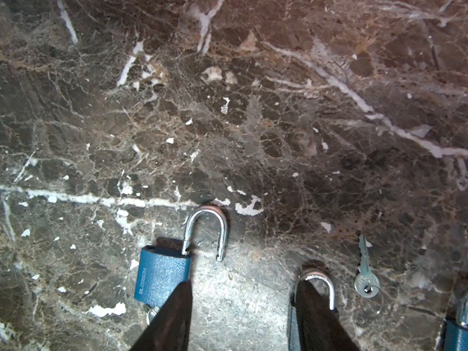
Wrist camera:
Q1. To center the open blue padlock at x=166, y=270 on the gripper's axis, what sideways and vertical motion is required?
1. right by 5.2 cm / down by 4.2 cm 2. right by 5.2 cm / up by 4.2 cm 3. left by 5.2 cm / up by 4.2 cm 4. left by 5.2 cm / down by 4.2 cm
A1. 4

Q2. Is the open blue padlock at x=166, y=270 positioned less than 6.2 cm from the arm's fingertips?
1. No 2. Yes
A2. 1

